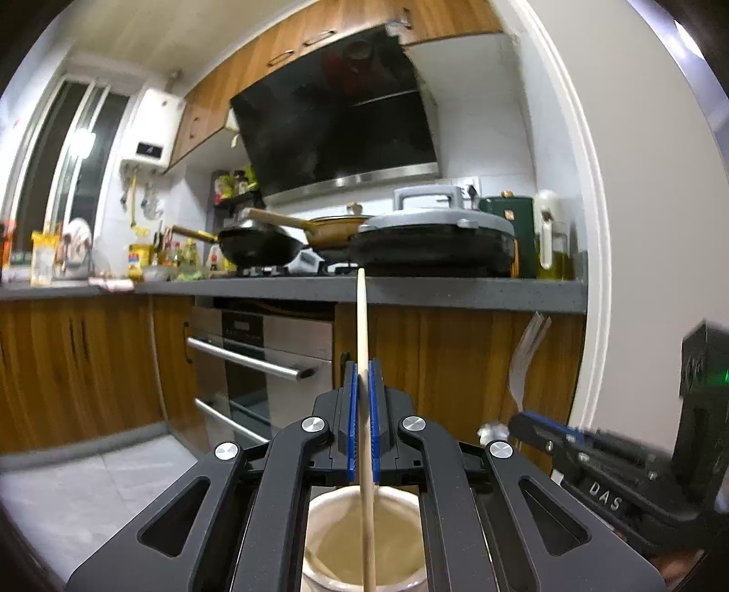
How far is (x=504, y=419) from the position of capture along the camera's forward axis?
389 mm

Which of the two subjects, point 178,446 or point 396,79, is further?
point 178,446

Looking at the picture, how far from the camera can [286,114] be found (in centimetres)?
97.7

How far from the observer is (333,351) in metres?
0.544

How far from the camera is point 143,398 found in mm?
977

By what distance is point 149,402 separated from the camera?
3.294ft

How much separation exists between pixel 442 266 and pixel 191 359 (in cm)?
88.7

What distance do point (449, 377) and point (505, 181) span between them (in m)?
0.783

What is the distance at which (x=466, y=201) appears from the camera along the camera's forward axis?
0.914 meters

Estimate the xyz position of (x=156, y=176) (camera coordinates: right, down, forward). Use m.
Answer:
(-1.386, -0.831, 1.348)

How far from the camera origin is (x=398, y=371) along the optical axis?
1.575ft

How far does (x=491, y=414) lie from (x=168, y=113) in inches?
88.12

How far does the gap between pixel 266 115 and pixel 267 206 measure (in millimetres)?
500

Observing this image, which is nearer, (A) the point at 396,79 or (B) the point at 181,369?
(A) the point at 396,79

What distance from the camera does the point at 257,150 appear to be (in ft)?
3.750

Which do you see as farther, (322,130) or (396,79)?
(322,130)

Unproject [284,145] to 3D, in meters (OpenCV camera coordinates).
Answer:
(-0.355, -0.690, 1.081)

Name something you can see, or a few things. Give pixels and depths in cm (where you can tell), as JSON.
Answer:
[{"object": "oven", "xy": [259, 359]}, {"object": "wooden chopstick", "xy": [361, 318], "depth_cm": 16.1}, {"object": "cream ceramic jar", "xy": [398, 535]}, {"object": "grey kitchen counter", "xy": [432, 288], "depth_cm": 41.8}]
